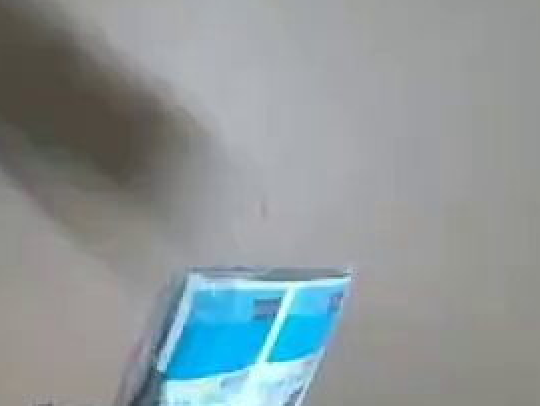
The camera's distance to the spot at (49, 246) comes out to 34.2 centimeters.
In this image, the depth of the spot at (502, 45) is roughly 37.3 centimeters.
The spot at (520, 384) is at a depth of 44.1 centimeters.
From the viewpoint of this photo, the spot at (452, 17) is 36.1 centimeters away.
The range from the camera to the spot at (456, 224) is 39.7 centimeters.
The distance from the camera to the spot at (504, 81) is 37.9 centimeters.
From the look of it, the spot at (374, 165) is 37.4 centimeters from the camera.
